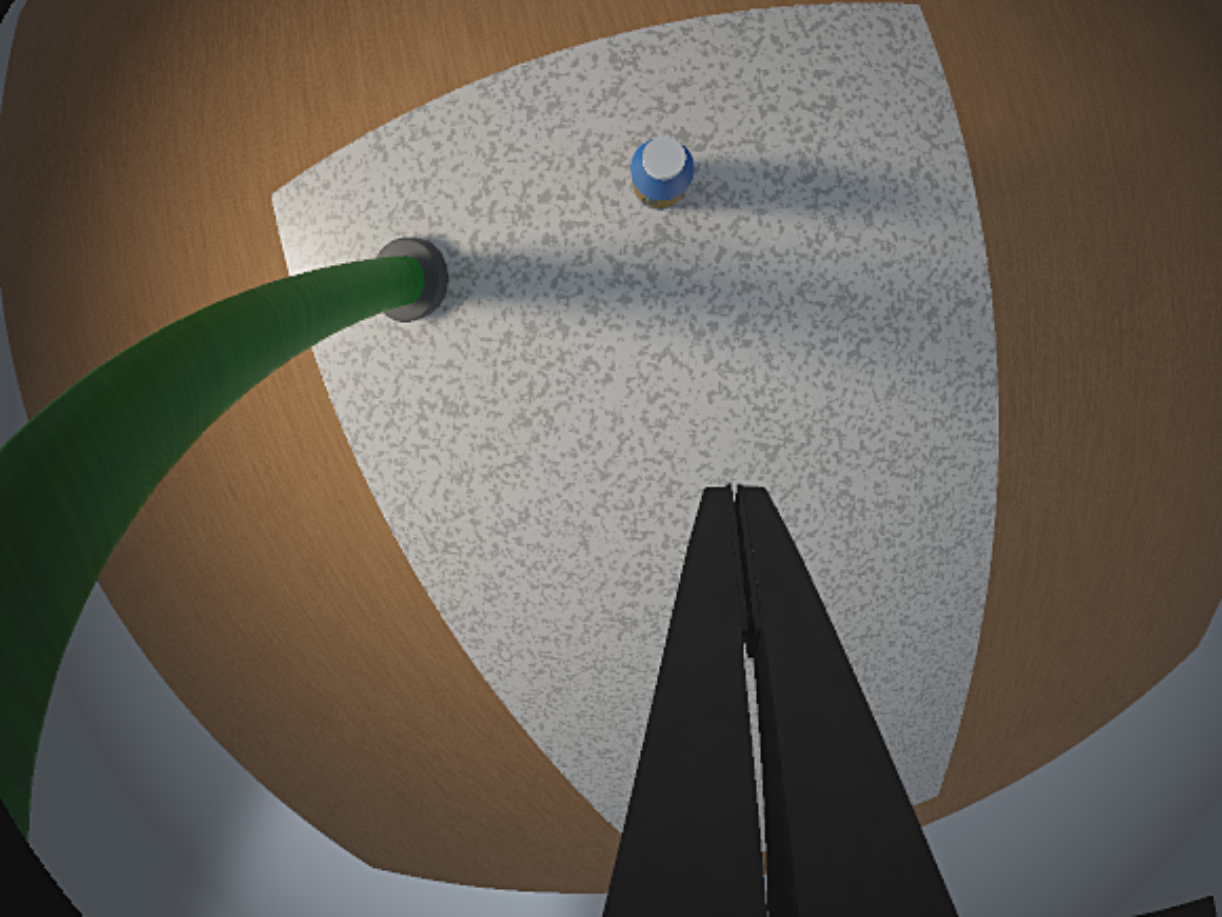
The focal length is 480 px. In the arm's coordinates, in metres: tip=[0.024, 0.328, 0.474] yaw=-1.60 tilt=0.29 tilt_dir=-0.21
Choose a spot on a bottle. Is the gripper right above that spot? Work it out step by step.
Bottle: pixel (662, 165)
Where the gripper would land: (663, 298)
Gap right in the picture ≈ -0.005 m
Gap up in the picture ≈ 0.108 m
Picture right, in the arm's axes = (cos(yaw), sin(yaw)) = (cos(-1.60), sin(-1.60)) = (-0.029, -1.000)
Picture up, in the arm's axes = (-sin(yaw), cos(yaw)) = (1.000, -0.029)
Move = gap right × picture right + gap up × picture up = -0.005 × (-0.029, -1.000) + 0.108 × (1.000, -0.029) = (0.108, 0.002) m
New position = tip + move = (0.024, 0.328) + (0.108, 0.002) = (0.132, 0.330) m
Length of the move = √(0.108² + 0.002²) = 0.108 m
Lined up (within 0.02 m)? 0.108 ≥ 0.02, so no
